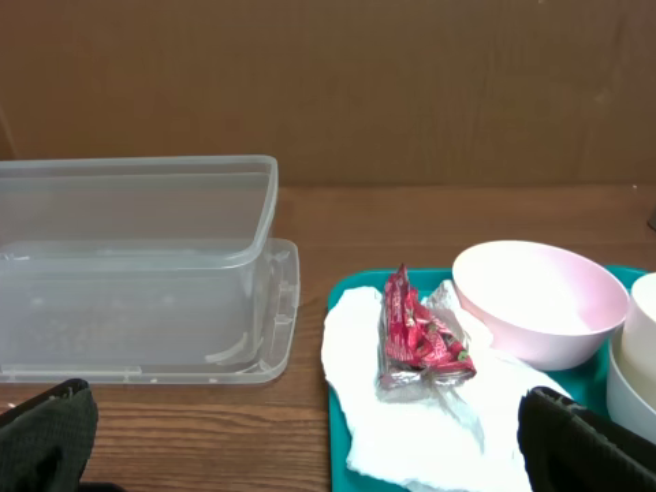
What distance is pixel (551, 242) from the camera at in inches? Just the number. 19.0
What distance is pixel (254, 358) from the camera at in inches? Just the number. 12.8
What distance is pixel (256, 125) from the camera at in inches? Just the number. 22.9
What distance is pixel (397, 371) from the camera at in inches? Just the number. 11.3
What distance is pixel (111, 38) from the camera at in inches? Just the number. 20.9
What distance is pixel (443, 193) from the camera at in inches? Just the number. 23.4
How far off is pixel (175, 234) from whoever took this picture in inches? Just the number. 18.1
